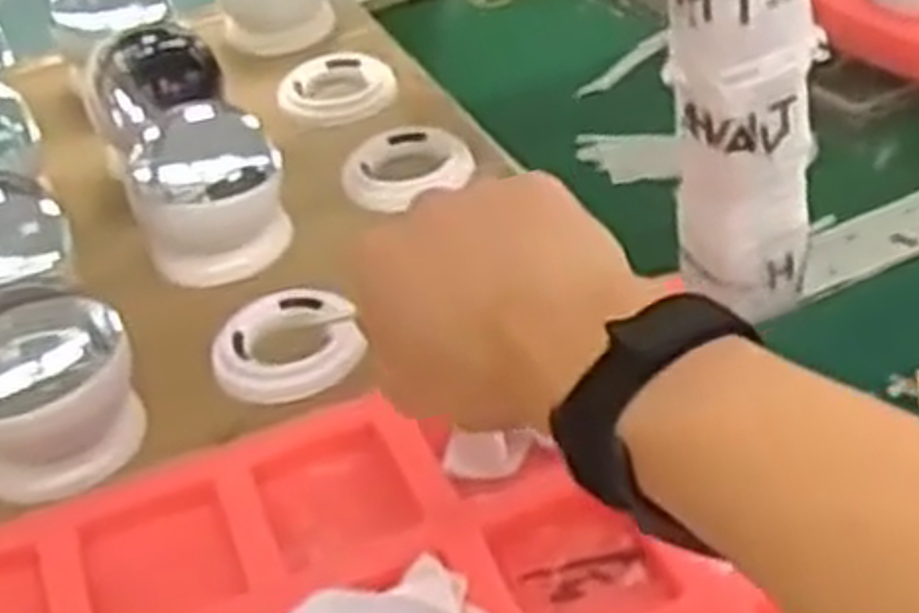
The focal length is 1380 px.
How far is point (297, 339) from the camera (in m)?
0.644
